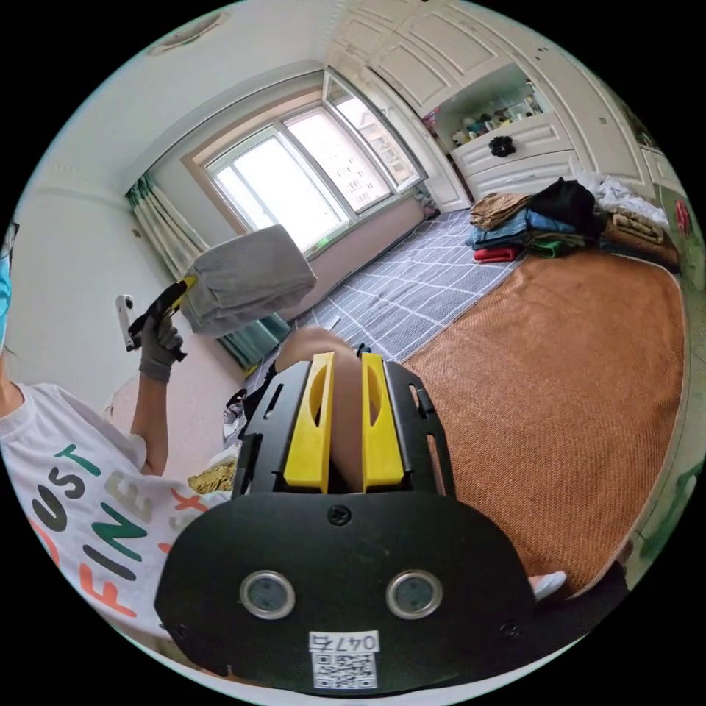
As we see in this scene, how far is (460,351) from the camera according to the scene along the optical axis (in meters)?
0.492

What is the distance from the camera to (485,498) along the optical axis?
0.225 metres

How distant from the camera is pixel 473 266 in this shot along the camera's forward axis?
2.524 ft

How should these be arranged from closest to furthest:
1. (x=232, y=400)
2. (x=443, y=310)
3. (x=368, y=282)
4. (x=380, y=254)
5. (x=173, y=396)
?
1. (x=443, y=310)
2. (x=173, y=396)
3. (x=232, y=400)
4. (x=368, y=282)
5. (x=380, y=254)

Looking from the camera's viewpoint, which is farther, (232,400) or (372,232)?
(372,232)

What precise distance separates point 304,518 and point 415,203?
8.301 ft

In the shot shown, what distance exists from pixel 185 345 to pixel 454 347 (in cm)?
161.1

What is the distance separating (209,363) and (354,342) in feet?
3.868

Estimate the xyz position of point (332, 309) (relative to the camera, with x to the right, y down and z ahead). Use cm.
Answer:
(-14.5, -35.2, 148.9)

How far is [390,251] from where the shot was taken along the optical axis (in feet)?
6.070

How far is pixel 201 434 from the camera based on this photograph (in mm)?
893

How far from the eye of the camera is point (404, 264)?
51.72 inches

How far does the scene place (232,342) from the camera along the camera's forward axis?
1.635 metres

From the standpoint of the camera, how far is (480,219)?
0.667 metres

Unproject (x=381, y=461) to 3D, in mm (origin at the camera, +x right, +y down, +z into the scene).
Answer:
(10, 35, 64)

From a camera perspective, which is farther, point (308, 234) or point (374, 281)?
point (308, 234)

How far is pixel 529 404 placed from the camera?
28.3 cm

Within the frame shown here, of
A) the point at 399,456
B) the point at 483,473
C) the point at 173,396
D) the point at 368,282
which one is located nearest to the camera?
the point at 399,456

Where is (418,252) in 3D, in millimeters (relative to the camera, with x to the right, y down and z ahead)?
(480, -753, 1333)

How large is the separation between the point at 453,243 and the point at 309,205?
1.667 m

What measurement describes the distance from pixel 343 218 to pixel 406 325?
6.317ft

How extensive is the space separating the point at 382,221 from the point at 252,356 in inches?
70.94

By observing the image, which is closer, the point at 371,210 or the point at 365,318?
the point at 365,318
